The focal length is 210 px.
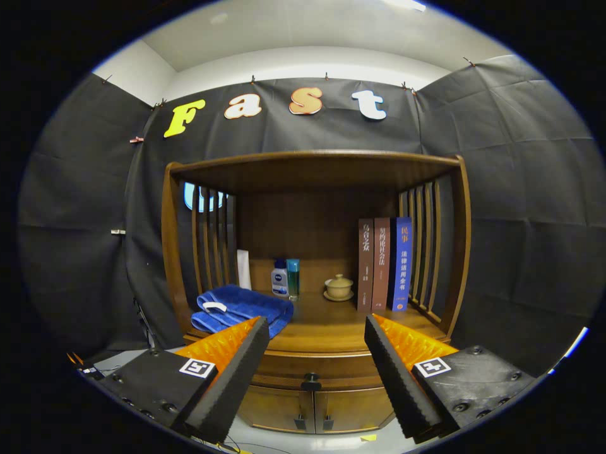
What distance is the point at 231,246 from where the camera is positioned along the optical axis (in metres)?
0.627

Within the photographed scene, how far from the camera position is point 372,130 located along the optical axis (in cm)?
100.9

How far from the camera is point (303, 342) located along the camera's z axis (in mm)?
338

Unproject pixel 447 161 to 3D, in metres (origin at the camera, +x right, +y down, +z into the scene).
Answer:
(0.249, -0.136, 0.280)

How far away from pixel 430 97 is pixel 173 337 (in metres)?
2.543

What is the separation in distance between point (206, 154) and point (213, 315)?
3.408 feet

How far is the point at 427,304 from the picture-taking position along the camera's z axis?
0.380m

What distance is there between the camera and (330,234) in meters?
0.646

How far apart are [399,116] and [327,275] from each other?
1160 mm

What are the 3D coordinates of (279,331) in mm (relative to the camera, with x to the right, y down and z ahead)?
(-53, 253, 383)

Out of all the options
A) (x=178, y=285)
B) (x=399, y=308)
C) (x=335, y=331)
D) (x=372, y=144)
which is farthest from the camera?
(x=372, y=144)

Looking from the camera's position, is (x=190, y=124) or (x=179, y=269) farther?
(x=190, y=124)

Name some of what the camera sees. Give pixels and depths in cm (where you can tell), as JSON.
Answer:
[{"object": "wooden cabinet", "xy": [314, 404]}, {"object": "countertop", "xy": [326, 330], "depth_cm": 38.3}]

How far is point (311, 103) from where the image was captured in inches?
41.04

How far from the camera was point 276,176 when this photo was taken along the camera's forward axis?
1.439 ft

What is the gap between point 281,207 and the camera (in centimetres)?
66.7

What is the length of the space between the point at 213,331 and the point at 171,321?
3.747 ft

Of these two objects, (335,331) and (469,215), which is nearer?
(469,215)
